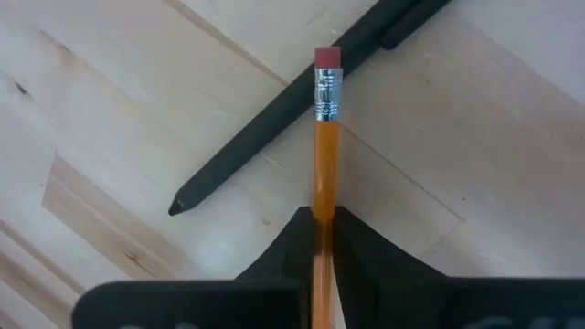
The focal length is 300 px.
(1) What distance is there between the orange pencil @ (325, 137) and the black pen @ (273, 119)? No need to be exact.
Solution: 21 mm.
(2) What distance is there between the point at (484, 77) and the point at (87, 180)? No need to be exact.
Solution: 166 mm.
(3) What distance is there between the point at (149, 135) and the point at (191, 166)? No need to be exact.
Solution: 22 mm.
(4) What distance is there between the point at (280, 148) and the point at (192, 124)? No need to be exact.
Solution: 36 mm.
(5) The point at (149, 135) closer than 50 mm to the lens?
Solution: No.
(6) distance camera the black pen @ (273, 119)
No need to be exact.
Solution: 99 mm.
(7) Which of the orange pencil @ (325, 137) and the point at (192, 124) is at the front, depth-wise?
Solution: The orange pencil @ (325, 137).
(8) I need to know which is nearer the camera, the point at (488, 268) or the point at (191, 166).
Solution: The point at (488, 268).
